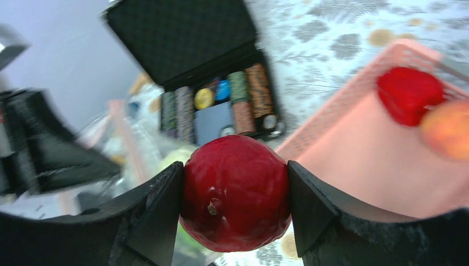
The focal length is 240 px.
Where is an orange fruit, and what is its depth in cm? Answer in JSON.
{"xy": [448, 130], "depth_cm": 29.9}
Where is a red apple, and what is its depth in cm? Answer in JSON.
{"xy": [234, 190], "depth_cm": 11.2}
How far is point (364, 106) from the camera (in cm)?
41.9
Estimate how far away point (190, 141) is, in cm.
52.6
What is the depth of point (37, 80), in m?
0.62
